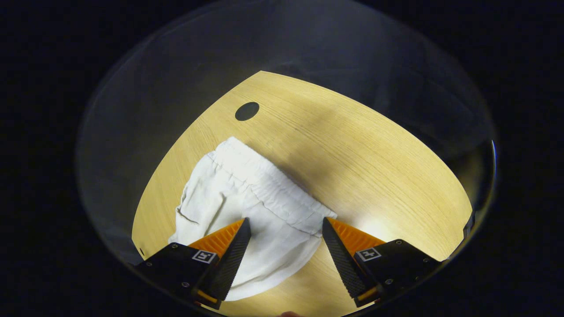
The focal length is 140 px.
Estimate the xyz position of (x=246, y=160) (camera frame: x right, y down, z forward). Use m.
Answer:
(-0.040, -0.001, 0.154)

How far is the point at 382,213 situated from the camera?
0.404 feet

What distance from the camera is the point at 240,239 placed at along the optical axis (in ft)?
0.345

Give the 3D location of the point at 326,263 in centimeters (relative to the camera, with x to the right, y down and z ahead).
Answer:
(4.8, 12.7, 11.2)

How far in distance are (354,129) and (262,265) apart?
0.226m

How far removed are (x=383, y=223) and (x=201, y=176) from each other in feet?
0.755

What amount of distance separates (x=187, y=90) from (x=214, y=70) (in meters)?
0.083

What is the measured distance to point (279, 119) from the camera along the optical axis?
214mm

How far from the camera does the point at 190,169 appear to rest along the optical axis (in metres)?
0.225

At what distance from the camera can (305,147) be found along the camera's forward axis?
182 mm

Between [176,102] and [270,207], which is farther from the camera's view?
[176,102]

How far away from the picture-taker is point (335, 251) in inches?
3.39

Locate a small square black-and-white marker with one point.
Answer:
(203, 256)

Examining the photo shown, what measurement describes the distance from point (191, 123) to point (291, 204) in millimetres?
325

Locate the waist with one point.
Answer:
(269, 185)

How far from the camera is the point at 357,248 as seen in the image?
0.072 metres

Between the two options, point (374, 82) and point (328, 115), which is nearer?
point (328, 115)

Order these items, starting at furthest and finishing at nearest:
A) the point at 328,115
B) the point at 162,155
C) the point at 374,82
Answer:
1. the point at 374,82
2. the point at 162,155
3. the point at 328,115

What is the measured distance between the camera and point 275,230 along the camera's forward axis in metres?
0.132
